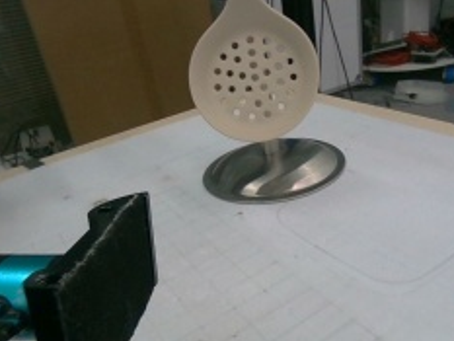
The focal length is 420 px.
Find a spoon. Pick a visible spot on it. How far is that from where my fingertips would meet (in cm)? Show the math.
Where the fingertips would meet: pixel (304, 232), depth ≈ 11.2 cm
Spoon: pixel (254, 69), depth ≈ 34.0 cm
Ahead = object depth - fingertip depth = 34.0 - 11.2 = 22.8 cm
Right of the fingertips ≈ -2.2 cm
Down from the fingertips ≈ -11.4 cm
Distance = √(ahead² + right² + down²) = √(22.8² + (-2.2)² + (-11.4)²) = 25.6 cm
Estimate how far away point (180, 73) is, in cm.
203.3
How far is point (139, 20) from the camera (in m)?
1.86
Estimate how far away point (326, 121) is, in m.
0.55
